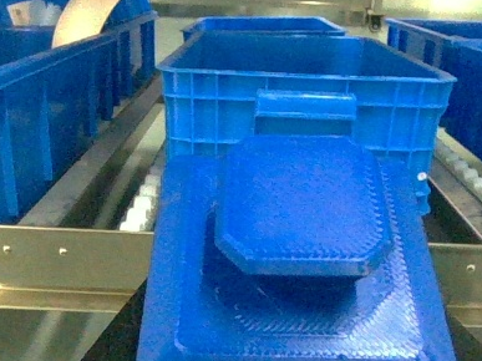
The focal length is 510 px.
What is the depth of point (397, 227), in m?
0.069
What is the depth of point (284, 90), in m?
0.529
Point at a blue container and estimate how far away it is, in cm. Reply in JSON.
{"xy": [294, 350], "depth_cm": 6.2}
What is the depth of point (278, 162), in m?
0.072
